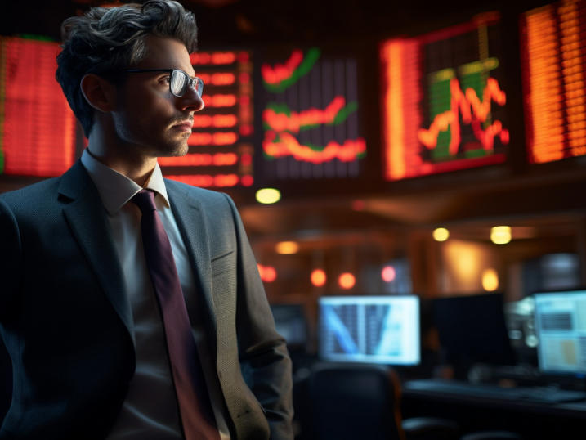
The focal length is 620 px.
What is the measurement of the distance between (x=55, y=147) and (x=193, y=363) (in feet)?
9.29

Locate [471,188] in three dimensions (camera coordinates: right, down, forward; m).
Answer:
(1.02, -0.18, 3.55)

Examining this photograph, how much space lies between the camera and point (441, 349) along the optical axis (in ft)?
12.6

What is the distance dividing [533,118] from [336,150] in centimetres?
112

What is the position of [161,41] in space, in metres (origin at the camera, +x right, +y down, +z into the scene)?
(-0.24, -0.33, 1.15)

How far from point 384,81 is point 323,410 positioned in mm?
2000

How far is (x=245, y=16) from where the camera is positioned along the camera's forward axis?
420 cm

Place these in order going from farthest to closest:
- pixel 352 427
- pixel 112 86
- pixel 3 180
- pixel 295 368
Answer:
pixel 295 368 > pixel 3 180 > pixel 352 427 > pixel 112 86

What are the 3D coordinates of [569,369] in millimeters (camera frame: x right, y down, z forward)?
(1350, 729, 3047)

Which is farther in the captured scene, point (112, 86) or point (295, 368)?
point (295, 368)

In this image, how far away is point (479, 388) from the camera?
10.4 feet

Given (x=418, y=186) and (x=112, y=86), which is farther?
(x=418, y=186)

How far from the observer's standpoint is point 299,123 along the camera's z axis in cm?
378

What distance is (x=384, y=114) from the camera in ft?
12.3

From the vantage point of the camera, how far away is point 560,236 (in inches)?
156

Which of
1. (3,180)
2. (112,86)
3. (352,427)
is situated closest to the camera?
(112,86)

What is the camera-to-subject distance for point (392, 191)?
3680mm

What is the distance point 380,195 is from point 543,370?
1.30 metres

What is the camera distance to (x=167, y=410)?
3.26 feet

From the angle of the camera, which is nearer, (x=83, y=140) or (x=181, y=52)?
(x=181, y=52)

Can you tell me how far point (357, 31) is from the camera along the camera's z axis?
383 centimetres

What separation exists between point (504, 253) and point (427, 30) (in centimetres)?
166

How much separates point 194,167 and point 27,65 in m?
1.10
